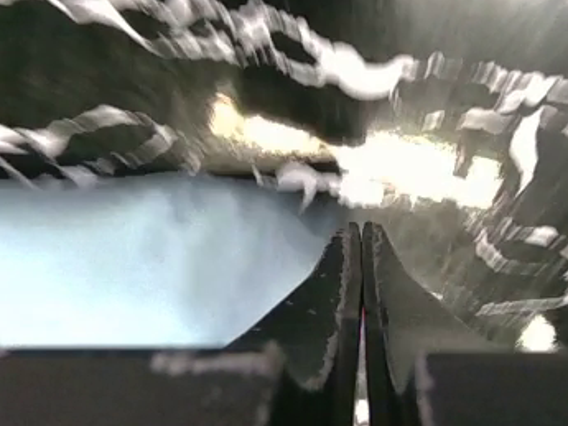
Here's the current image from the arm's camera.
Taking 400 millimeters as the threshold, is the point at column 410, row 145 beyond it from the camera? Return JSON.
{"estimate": false}

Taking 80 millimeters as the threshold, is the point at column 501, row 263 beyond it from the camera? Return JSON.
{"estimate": true}

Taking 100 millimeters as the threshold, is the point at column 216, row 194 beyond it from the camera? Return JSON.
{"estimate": true}

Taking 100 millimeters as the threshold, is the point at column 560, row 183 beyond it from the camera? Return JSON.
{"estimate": true}

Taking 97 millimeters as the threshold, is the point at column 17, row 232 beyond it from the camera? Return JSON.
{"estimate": true}

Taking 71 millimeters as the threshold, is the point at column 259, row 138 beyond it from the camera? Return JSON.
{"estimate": true}

